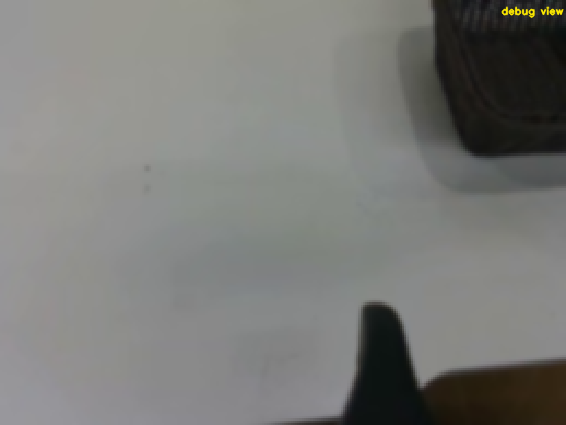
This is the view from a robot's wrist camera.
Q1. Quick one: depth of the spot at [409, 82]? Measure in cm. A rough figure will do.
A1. About 55 centimeters

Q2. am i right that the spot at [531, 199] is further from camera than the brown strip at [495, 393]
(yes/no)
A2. Yes

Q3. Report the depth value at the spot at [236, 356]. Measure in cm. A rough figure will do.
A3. About 42 centimeters

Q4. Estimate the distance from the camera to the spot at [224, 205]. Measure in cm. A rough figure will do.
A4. About 48 centimeters

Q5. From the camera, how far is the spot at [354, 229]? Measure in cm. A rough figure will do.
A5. About 47 centimeters

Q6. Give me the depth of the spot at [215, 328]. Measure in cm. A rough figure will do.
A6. About 43 centimeters

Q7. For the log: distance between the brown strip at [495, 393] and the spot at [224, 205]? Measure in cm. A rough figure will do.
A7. About 26 centimeters

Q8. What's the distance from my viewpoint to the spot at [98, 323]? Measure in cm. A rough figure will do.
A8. About 43 centimeters

